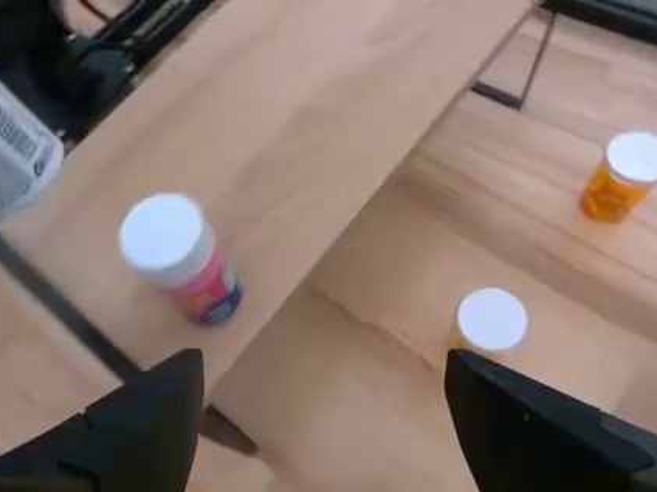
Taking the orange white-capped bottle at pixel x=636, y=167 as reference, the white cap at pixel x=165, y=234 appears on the left side in the photo.
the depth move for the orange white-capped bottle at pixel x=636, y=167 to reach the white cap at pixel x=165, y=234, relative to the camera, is closer
